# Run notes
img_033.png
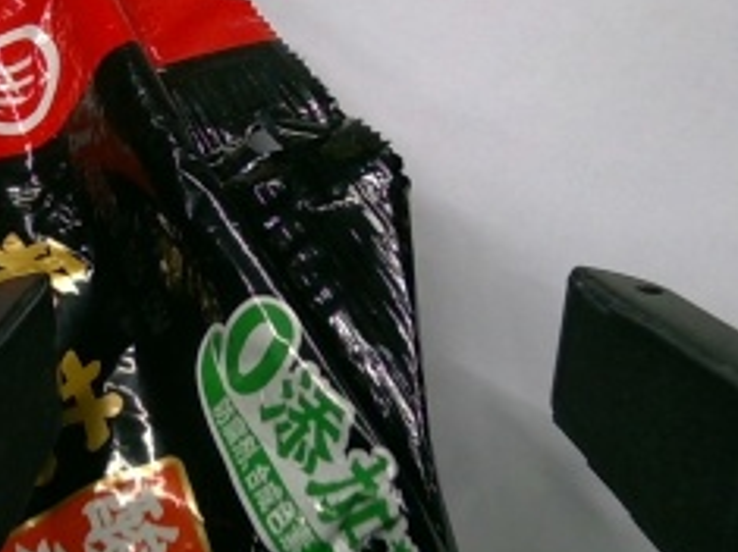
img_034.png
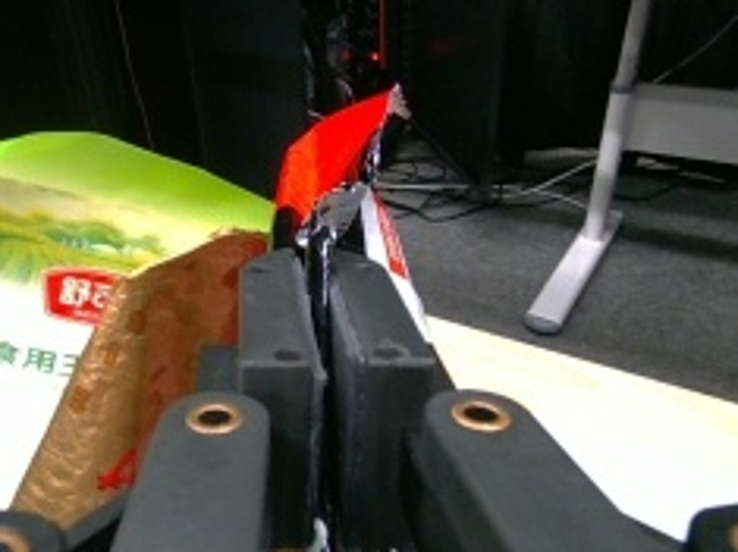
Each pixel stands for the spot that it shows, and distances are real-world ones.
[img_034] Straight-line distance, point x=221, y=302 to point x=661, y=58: 173cm.
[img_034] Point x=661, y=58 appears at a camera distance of 168cm.
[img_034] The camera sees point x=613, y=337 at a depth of 145cm.
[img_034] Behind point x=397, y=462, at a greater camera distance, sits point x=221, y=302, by 11cm.
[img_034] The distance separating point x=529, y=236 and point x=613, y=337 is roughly 39cm.
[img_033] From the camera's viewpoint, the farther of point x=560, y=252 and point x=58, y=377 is point x=560, y=252.
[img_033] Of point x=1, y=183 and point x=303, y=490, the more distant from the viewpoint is point x=1, y=183.
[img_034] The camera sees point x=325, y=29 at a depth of 177cm.
